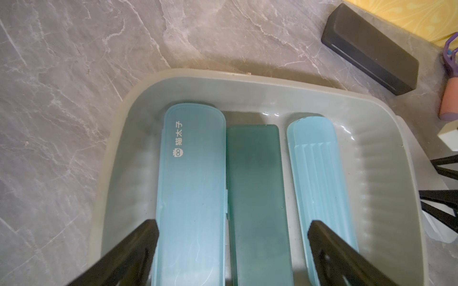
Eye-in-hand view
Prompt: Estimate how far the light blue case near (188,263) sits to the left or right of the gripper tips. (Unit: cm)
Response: left by 4.3

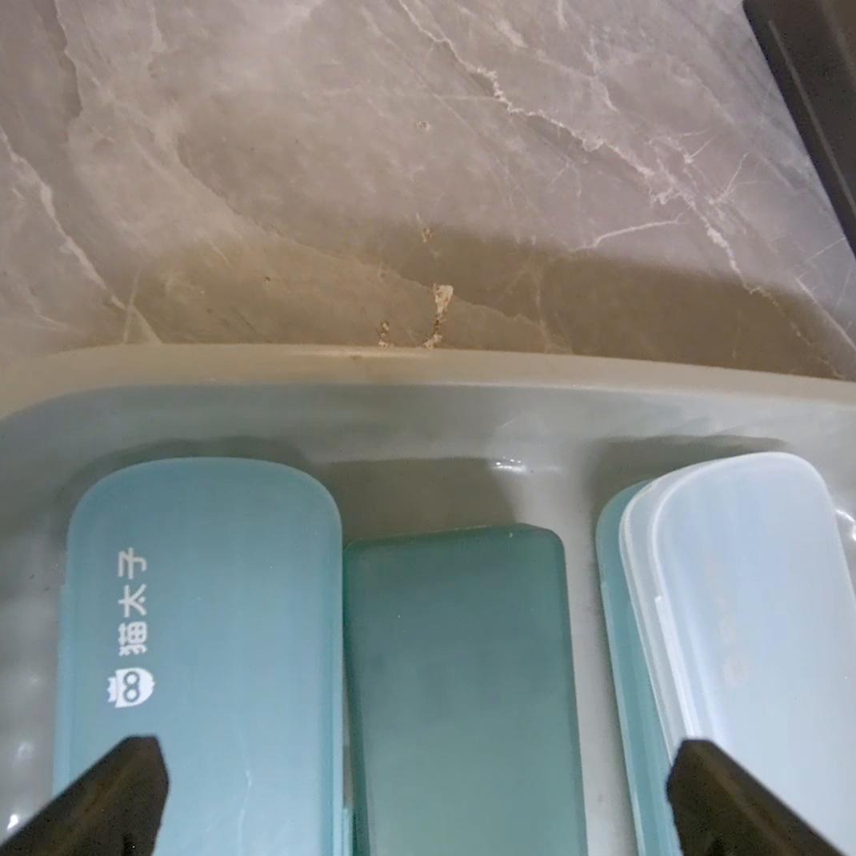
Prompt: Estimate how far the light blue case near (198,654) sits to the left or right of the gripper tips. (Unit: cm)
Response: left by 5.7

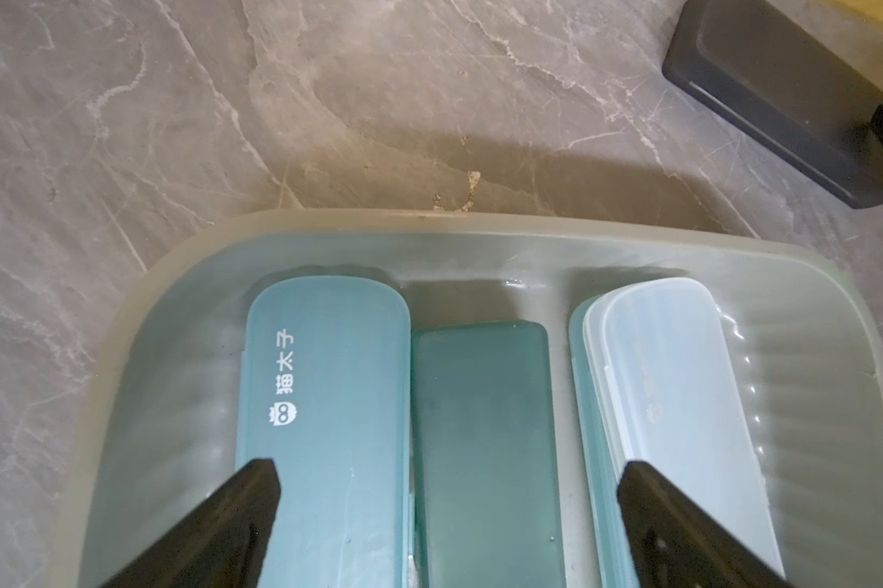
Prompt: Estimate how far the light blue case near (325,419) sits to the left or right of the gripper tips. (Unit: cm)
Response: left by 5.1

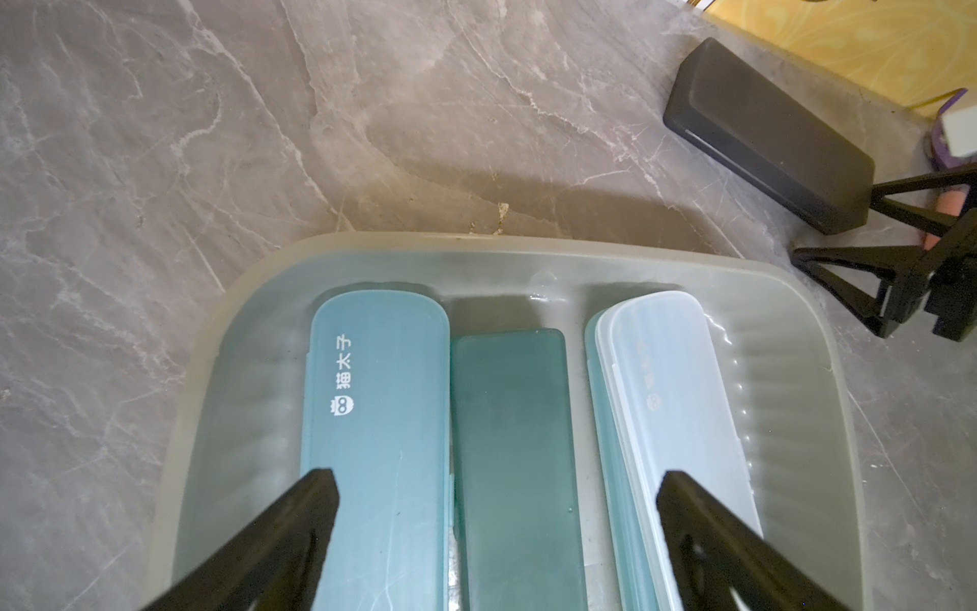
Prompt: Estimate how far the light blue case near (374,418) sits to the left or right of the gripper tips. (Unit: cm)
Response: left by 6.1

